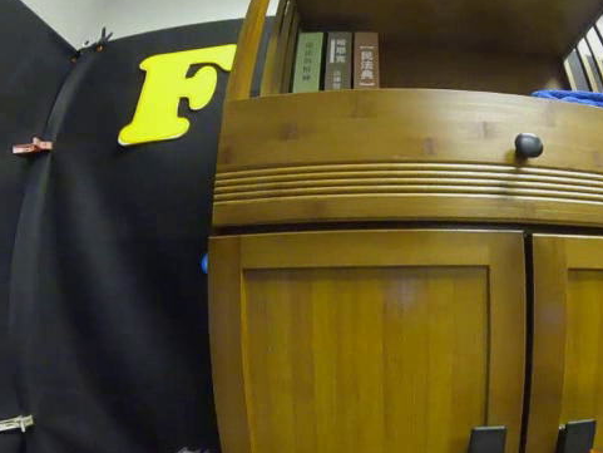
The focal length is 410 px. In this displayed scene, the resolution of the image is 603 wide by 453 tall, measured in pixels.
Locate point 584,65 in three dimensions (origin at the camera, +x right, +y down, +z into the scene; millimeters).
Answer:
(524, -411, 601)

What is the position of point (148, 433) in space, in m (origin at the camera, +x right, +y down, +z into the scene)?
(-0.371, 0.495, 0.747)

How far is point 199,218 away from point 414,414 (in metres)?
0.651

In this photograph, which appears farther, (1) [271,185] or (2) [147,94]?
(2) [147,94]

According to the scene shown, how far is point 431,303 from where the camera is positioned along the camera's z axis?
319 mm

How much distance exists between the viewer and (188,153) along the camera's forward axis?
0.872 metres

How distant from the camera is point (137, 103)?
0.918 m

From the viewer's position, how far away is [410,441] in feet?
0.969

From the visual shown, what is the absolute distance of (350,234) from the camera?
1.121ft

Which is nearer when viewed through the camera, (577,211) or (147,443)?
(577,211)

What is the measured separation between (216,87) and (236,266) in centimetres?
72.5

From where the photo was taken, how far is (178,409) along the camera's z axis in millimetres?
755

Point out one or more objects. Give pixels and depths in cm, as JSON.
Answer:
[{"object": "wooden shoe cabinet", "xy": [471, 217], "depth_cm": 32.2}, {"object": "blue cloth", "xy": [597, 101], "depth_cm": 39.2}, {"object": "round dark knob", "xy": [527, 146], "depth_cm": 30.6}]

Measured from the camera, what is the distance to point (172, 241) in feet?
2.719

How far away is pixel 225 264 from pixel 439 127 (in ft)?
0.789

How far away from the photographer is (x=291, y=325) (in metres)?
0.337

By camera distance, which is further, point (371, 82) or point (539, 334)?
point (371, 82)

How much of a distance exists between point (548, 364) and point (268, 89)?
20.25 inches
